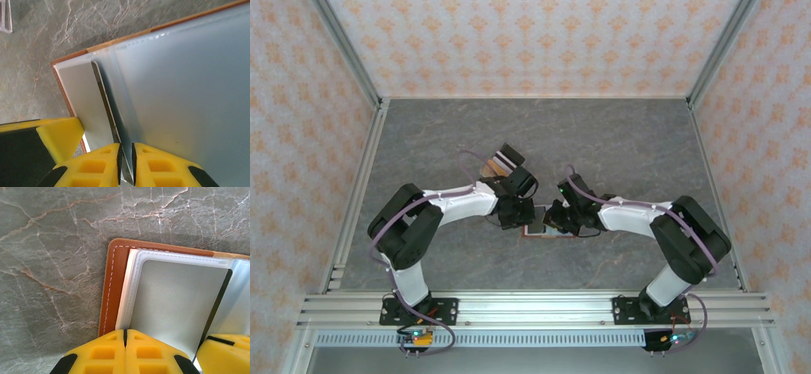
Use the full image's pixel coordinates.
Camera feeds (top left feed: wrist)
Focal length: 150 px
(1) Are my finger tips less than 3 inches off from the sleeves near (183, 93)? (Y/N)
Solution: Y
